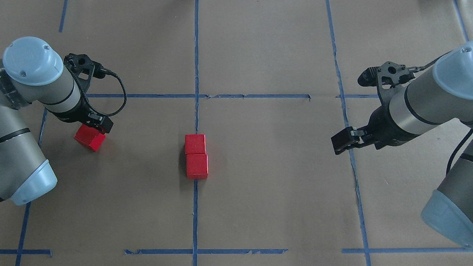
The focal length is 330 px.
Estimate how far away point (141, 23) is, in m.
0.981
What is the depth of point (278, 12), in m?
0.996
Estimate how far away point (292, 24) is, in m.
0.983
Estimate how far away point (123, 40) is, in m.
0.965
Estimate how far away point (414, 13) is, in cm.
99.8
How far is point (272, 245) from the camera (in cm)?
76.3
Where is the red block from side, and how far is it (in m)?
(197, 164), 0.779 m
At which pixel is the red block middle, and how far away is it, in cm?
(194, 143), 79.4 cm
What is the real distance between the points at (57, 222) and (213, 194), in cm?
37.4
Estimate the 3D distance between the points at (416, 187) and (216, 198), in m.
0.493
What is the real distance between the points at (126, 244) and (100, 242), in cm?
6.1
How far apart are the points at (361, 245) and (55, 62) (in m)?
0.746
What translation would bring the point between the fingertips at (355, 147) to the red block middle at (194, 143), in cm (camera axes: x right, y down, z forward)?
-34.0, -0.6, 10.3
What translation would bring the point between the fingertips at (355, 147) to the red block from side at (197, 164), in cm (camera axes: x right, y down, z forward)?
-33.4, 4.3, 8.8
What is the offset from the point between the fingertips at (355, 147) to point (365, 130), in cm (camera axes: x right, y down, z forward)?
-2.8, -3.5, -10.2
